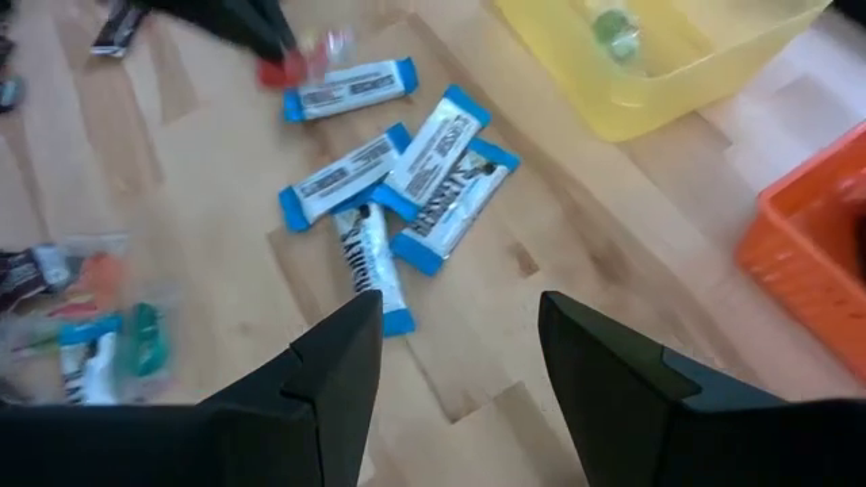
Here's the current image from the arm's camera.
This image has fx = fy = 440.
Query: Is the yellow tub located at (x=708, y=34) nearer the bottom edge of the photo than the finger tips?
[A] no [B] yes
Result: [A] no
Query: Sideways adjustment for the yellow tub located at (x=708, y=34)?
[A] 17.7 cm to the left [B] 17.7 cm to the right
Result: [B] 17.7 cm to the right
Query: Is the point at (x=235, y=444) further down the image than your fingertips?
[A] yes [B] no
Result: [A] yes
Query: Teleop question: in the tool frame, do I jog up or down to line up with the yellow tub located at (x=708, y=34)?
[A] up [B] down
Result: [A] up
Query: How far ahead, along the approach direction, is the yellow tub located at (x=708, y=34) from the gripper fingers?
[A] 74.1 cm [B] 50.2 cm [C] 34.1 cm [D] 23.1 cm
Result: [D] 23.1 cm
